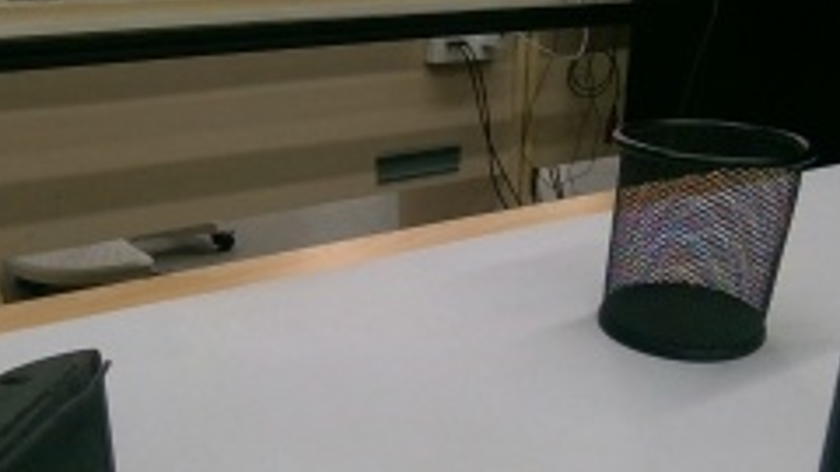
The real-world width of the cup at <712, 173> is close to 74 mm.
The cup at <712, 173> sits 319 mm from the camera.
